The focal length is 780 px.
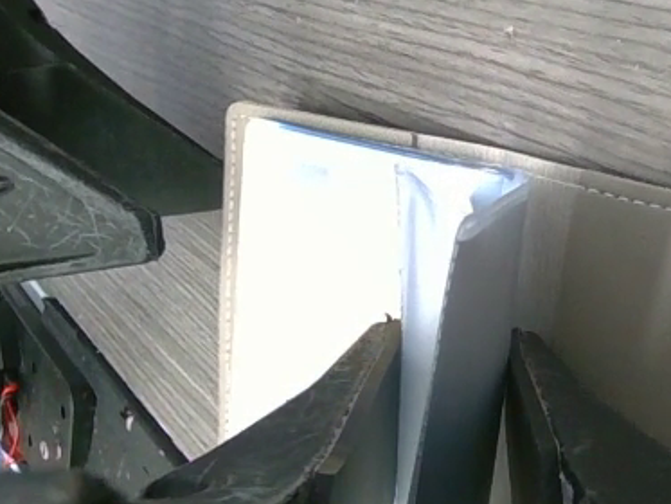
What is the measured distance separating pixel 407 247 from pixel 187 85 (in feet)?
0.475

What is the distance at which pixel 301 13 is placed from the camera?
0.207 m

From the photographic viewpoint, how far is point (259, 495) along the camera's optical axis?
71 millimetres

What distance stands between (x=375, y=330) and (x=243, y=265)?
0.199 ft

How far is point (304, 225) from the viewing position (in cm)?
17.6

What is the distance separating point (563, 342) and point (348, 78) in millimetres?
87

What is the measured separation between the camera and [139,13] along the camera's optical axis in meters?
0.288

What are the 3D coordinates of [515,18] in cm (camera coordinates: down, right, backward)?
(-4.5, 3.5, -14.8)

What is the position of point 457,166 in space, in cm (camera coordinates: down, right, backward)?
(-1.7, 2.4, -15.1)

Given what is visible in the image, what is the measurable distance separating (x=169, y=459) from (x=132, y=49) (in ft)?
0.488

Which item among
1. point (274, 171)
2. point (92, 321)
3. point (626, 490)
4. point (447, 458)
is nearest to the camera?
point (626, 490)

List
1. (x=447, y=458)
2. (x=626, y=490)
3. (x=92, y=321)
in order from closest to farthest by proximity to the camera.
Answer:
(x=626, y=490) < (x=447, y=458) < (x=92, y=321)

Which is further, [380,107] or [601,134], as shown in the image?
[380,107]

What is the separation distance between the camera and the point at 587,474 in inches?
2.92

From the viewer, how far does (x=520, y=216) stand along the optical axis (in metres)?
0.131

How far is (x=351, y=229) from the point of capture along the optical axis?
0.165 m

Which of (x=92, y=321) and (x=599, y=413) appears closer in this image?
(x=599, y=413)

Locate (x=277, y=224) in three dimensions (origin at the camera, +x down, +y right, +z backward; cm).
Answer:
(-0.6, -1.2, -18.2)

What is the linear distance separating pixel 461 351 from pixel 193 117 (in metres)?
0.168

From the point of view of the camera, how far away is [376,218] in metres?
0.160

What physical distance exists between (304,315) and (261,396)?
0.102 ft

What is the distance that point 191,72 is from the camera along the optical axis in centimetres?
25.9

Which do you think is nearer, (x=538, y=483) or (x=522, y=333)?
(x=538, y=483)
